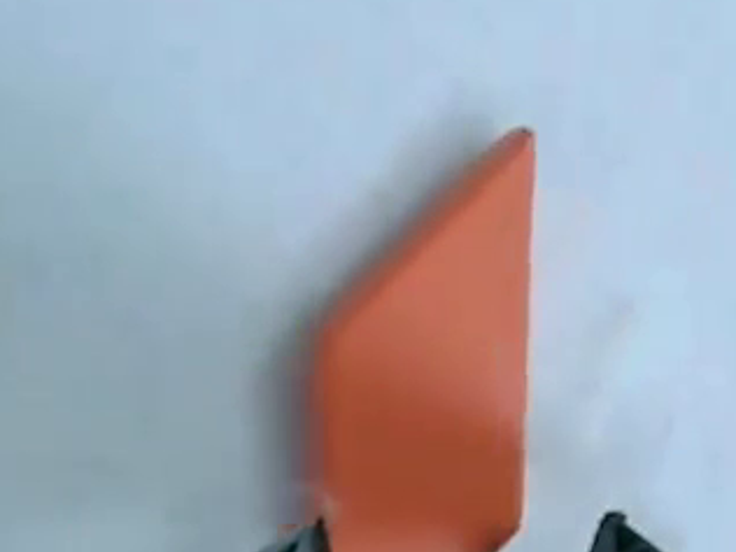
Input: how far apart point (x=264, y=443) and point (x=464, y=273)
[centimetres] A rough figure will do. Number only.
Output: 3
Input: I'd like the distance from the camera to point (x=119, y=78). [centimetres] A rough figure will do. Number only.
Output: 12
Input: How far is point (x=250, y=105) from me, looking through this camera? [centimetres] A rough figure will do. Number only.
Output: 13
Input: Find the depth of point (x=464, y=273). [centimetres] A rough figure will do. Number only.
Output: 13
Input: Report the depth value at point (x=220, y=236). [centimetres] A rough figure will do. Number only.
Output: 13
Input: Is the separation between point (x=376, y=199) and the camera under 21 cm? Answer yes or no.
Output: yes
